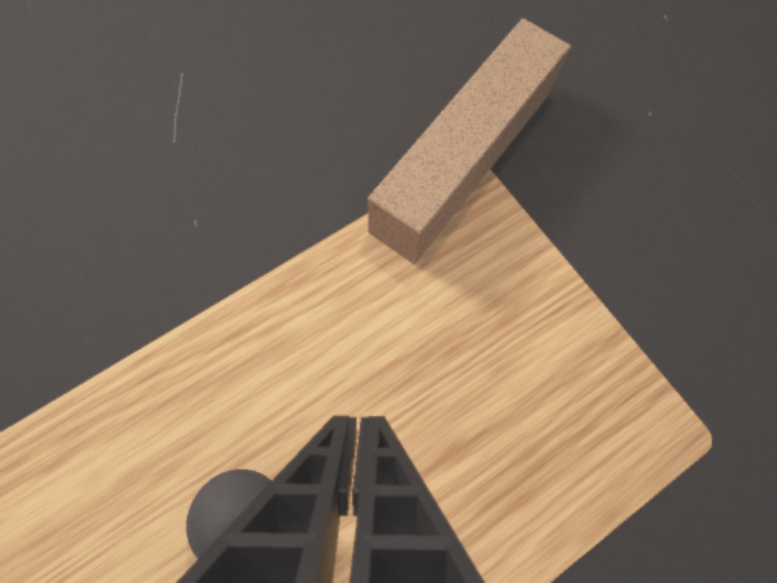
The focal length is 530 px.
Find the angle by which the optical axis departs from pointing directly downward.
19°
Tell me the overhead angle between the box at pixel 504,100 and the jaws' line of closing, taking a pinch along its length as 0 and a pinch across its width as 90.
54°
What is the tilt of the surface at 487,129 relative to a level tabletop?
0°
